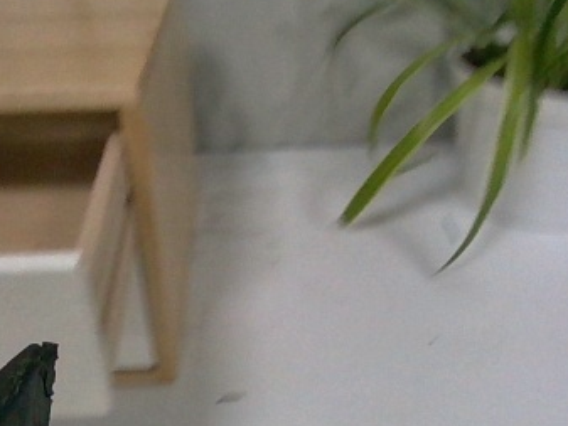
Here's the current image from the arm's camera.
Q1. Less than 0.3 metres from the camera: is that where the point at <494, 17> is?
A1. No

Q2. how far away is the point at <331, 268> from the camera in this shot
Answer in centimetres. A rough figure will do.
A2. 54 centimetres

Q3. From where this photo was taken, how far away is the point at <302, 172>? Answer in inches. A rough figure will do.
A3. 27 inches

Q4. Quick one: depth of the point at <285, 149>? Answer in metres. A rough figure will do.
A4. 0.72 metres

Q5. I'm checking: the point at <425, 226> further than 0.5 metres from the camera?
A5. Yes

